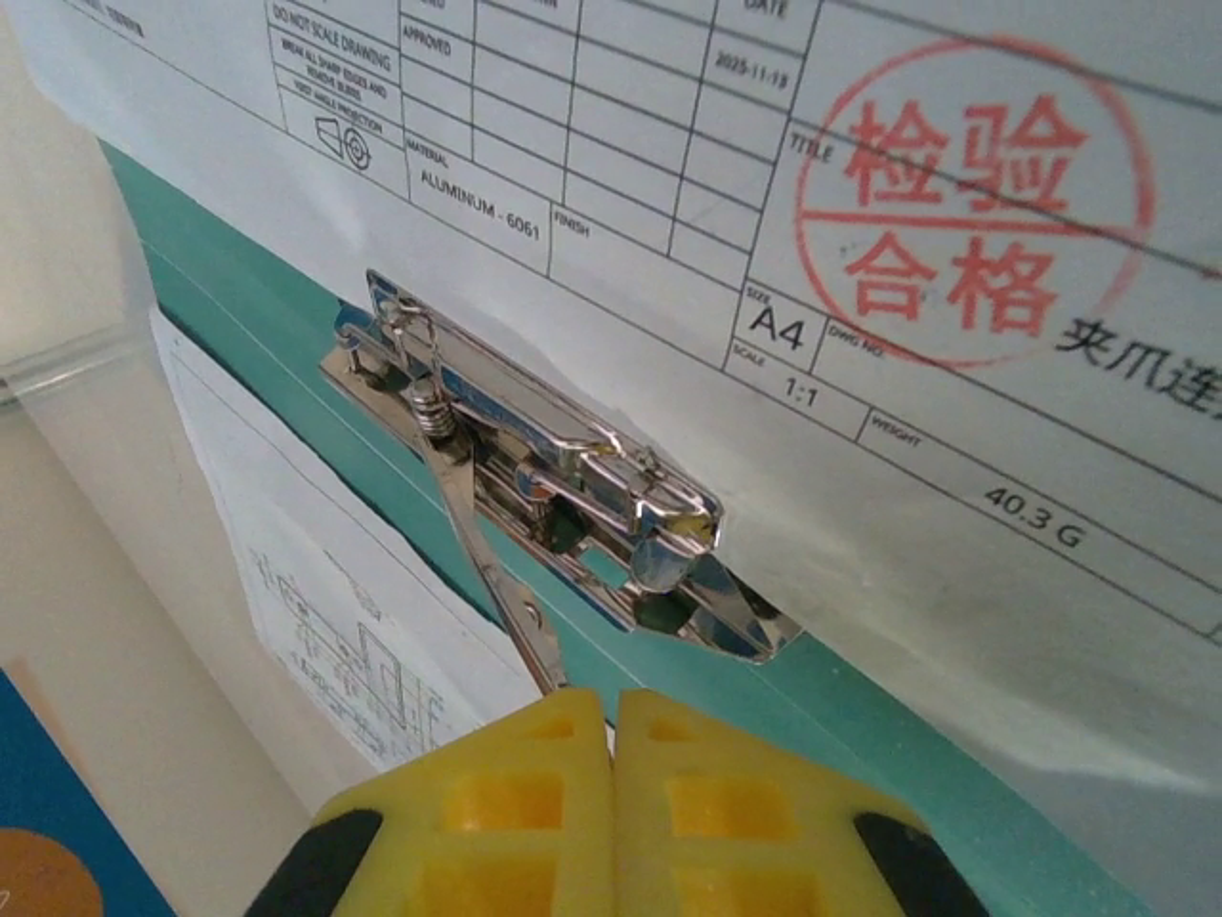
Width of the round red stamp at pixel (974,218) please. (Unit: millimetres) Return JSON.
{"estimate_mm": 26}

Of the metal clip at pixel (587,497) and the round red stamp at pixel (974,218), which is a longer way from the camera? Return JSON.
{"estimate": "metal clip"}

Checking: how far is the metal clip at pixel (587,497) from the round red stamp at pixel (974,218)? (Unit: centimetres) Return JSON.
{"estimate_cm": 6.3}

